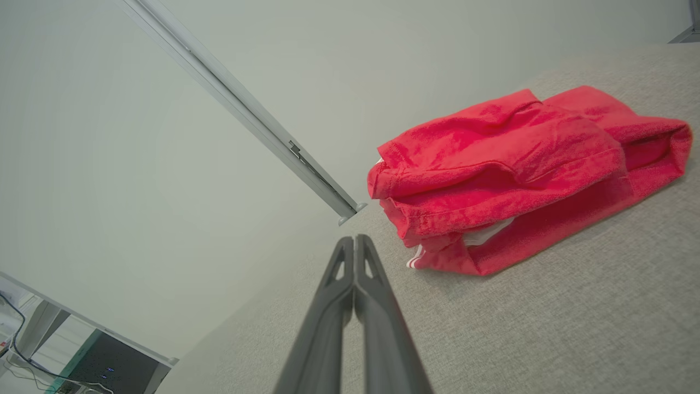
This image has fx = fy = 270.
the garment end-to-end length (centimetres):
18
front-most of the dark cabinet, the garment:
garment
